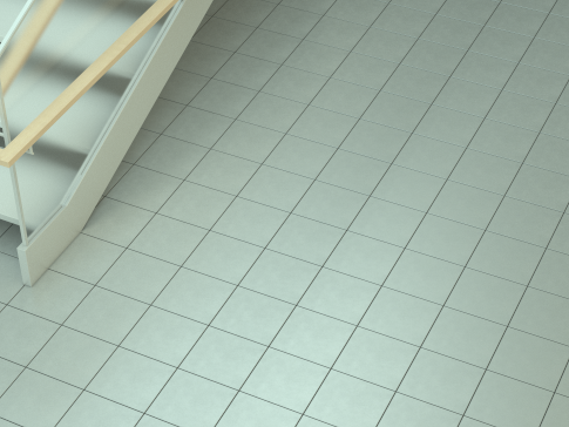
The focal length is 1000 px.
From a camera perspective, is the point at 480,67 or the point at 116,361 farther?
the point at 480,67

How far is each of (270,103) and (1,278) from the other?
2096 mm

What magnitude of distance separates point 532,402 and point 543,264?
0.98 metres

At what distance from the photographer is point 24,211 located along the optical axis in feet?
16.2

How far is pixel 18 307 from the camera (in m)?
4.99

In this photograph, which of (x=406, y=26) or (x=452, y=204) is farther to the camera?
(x=406, y=26)

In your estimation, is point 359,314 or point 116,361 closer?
point 116,361

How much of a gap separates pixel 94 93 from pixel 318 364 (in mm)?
1762

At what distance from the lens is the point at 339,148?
6167 mm

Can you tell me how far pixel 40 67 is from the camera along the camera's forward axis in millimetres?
4807

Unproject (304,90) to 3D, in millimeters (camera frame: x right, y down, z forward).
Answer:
(104, -685, 6616)

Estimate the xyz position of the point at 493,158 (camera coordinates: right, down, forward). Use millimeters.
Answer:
(1152, -258, 6141)

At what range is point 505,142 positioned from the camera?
6.27 m

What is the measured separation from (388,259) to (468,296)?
458mm

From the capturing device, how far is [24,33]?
15.2 feet

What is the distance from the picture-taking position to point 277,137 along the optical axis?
6225mm

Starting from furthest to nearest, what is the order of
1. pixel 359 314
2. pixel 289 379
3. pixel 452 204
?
pixel 452 204 → pixel 359 314 → pixel 289 379

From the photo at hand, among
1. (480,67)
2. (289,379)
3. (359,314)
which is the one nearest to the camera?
(289,379)

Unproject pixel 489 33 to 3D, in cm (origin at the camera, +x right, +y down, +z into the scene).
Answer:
(127, -104, 720)

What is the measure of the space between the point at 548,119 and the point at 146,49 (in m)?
2.38

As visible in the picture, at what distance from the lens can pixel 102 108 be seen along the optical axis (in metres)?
5.43

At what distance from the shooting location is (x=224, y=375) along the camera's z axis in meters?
4.69

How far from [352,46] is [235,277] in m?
2.29
